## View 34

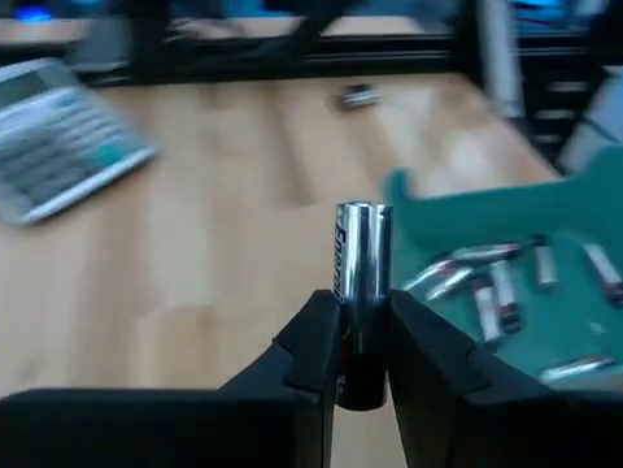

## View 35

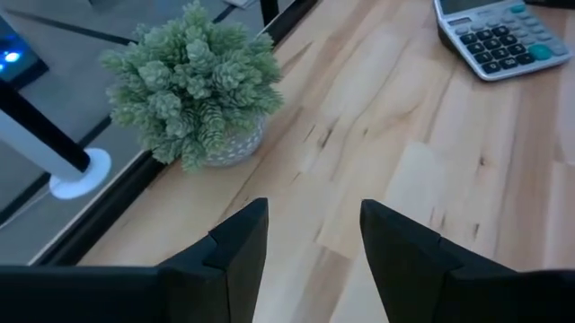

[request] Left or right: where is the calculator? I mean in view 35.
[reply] right
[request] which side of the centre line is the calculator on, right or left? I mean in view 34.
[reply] left
